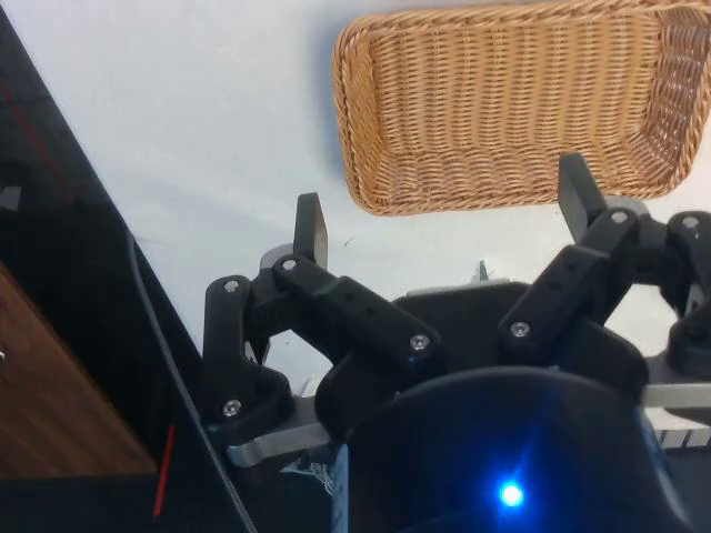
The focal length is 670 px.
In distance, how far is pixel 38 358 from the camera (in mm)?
979

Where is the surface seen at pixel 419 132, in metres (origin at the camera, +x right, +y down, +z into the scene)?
(0.057, -0.135, 0.621)

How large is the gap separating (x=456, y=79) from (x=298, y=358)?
1.535ft

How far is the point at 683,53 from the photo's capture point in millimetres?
541

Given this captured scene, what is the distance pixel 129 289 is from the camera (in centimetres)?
155.4

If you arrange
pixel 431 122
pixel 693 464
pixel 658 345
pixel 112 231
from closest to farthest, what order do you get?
pixel 431 122 < pixel 658 345 < pixel 693 464 < pixel 112 231

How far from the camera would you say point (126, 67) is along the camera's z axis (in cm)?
58.6

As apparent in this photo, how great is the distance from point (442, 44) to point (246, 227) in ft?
0.954

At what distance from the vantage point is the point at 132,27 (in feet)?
1.833

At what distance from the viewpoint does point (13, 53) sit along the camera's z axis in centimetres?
143.4

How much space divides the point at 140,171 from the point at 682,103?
49.7 centimetres

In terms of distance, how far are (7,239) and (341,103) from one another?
1.424m

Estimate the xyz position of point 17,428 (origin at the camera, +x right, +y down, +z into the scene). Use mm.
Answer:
(-561, 246, 1122)

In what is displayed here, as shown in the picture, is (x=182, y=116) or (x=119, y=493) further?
(x=119, y=493)

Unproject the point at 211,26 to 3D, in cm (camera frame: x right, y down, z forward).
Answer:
(-12.0, -20.7, 55.7)

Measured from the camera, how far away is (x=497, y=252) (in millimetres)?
759

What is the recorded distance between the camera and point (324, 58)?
0.578 m

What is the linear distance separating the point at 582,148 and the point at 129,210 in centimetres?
45.8

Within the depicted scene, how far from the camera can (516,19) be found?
489 mm

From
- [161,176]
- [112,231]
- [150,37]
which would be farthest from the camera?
[112,231]

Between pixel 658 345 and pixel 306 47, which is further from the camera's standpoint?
pixel 658 345

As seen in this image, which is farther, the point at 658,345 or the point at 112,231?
the point at 112,231

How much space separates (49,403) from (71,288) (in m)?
0.579
